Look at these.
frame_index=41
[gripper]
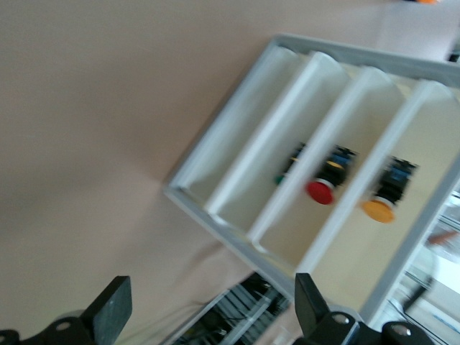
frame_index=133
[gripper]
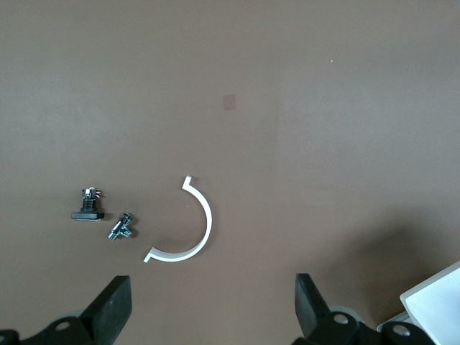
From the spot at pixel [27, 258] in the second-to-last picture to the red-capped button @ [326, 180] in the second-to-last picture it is 360 mm.
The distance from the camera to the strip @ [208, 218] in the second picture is 557 mm.
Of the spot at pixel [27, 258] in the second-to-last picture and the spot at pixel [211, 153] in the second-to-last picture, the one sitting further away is the spot at pixel [211, 153] in the second-to-last picture.
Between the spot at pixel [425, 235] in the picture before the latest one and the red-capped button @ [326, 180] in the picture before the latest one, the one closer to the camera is the spot at pixel [425, 235] in the picture before the latest one.
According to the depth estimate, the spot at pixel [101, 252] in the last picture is 573 mm from the camera.
